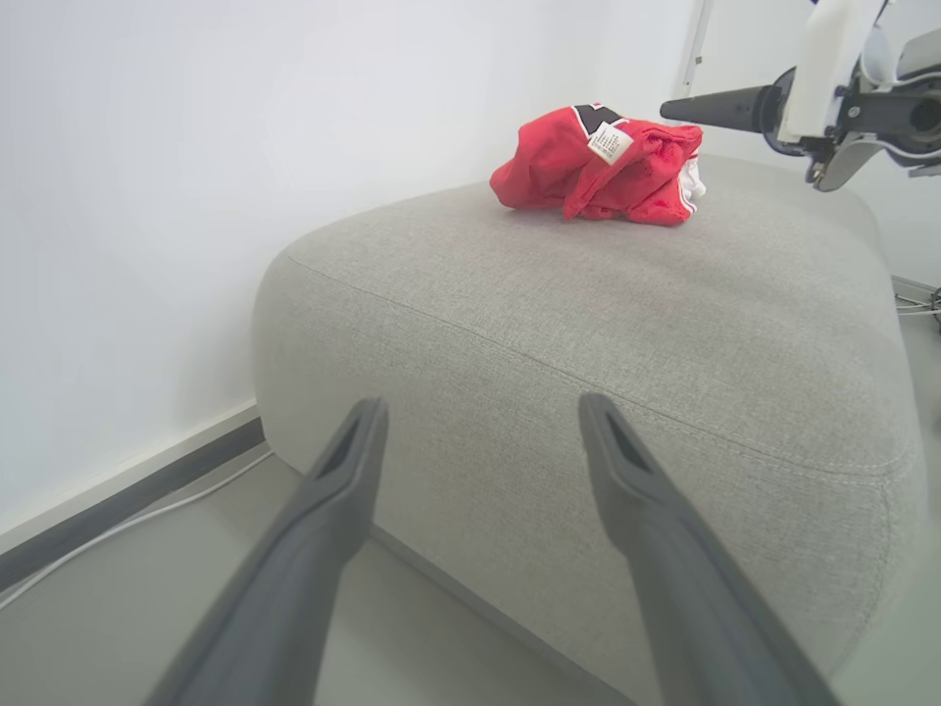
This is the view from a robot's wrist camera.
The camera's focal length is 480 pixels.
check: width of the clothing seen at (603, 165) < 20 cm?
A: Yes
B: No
A
